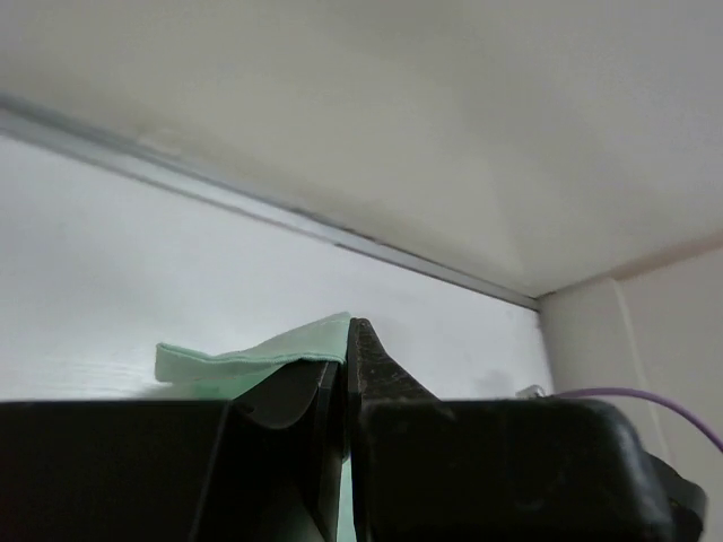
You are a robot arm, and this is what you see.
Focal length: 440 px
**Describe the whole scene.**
A black gripper fills the bottom of the view, with a pale green piece of fabric at its fingertips. Behind it are plain white and off-white surfaces divided by a grey metallic strip running diagonally. A purple cable curves in from the right side.

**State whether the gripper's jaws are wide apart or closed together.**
Closed together

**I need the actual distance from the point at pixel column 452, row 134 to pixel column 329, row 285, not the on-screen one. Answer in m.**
0.215 metres

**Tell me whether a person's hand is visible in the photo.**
No, there is no hand in view.

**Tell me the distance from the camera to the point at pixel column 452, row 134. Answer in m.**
0.439 metres

